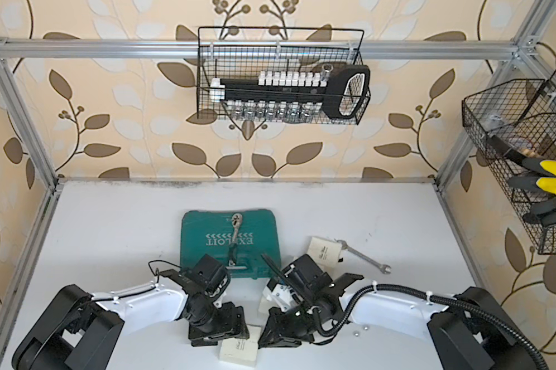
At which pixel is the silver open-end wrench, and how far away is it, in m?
(385, 268), 1.029 m
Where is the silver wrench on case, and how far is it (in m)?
(236, 220), 1.047 m
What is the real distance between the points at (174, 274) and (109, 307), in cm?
19.8
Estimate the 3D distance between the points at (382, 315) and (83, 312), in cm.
41.5
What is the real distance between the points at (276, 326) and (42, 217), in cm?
79.1
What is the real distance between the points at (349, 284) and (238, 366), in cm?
33.4
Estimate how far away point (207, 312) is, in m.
0.778
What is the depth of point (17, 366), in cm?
49.1
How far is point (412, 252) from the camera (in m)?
1.064
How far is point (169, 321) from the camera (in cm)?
65.1
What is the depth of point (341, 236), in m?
1.094
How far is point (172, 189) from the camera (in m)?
1.216
